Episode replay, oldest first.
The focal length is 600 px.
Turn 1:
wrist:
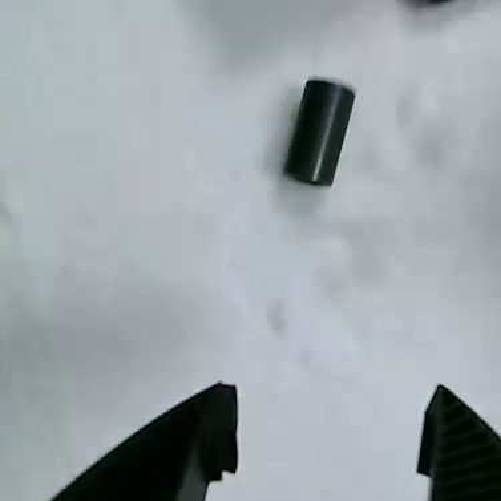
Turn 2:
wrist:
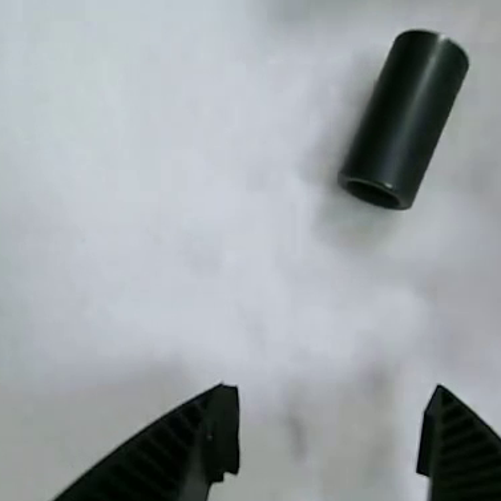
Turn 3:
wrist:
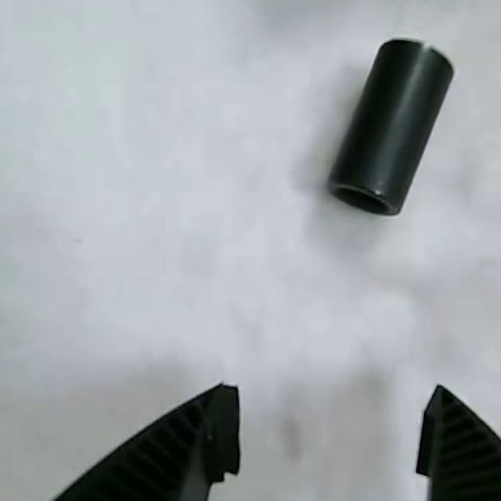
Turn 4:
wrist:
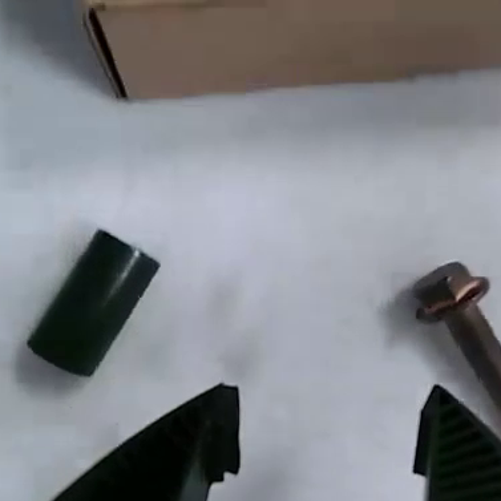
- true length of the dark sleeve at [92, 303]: 0.035 meters
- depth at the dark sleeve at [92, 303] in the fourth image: 0.148 meters
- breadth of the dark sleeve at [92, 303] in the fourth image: 0.019 meters
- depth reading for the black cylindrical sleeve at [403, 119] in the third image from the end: 0.127 meters
